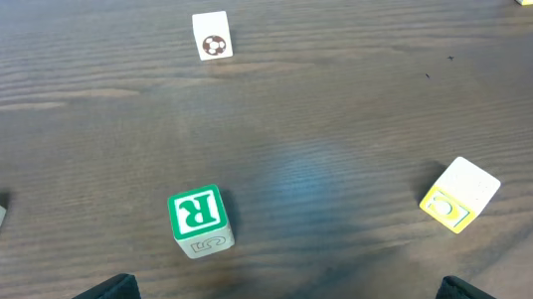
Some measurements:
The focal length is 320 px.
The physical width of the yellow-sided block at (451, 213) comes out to 3 centimetres.
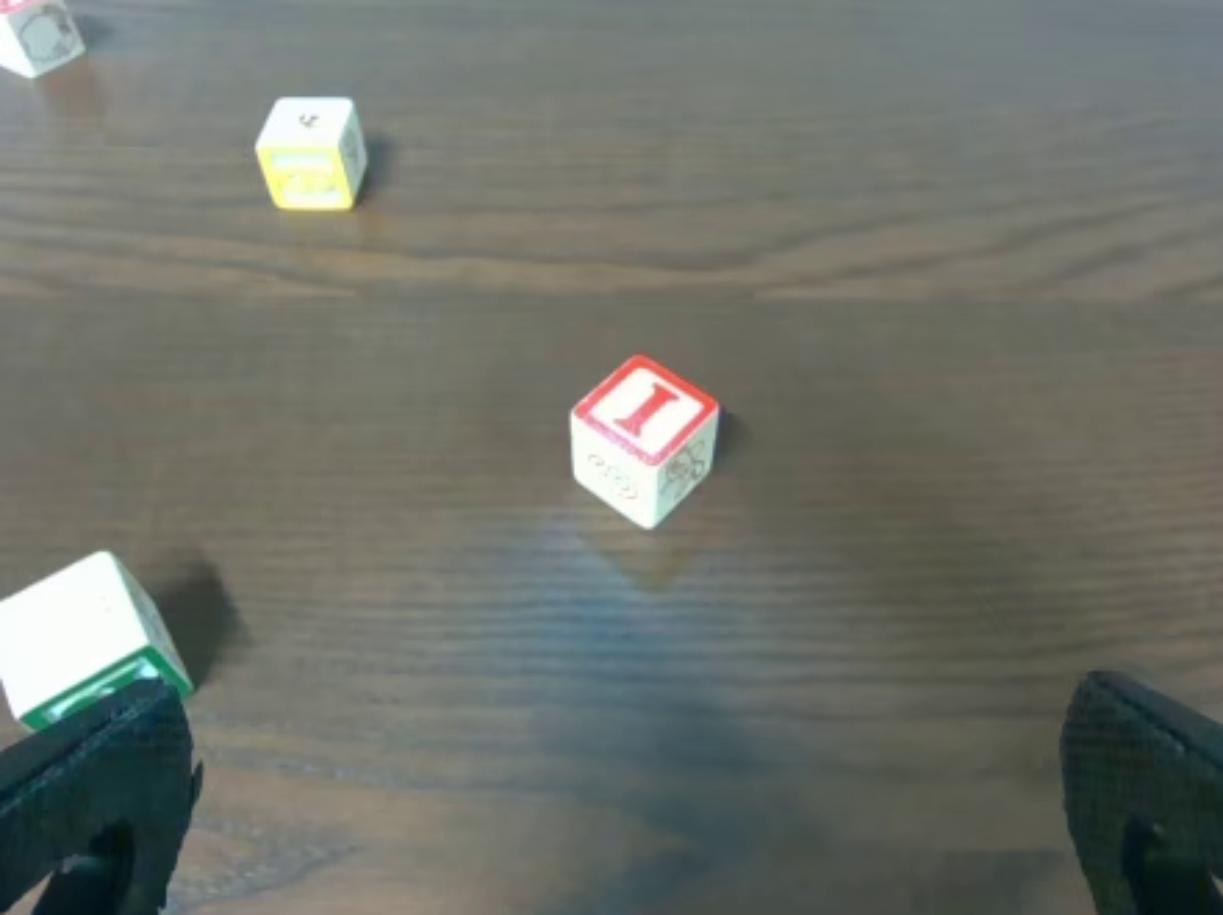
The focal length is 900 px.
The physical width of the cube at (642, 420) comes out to 4 centimetres.
